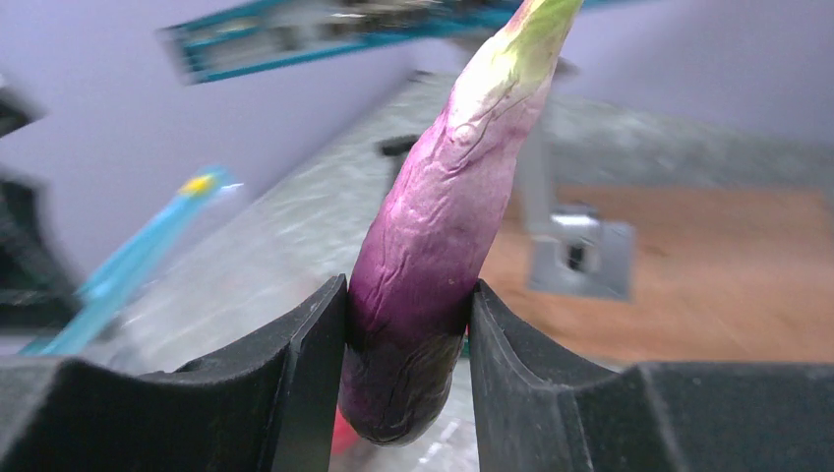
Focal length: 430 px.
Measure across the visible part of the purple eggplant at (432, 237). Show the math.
Real size ≈ 13.0 cm
Endpoints: (365, 437), (505, 25)
Apparent size = sqrt((505 - 365)^2 + (437 - 25)^2) = 435 px
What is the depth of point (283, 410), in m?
0.08
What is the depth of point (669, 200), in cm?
47.0
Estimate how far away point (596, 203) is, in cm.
49.7
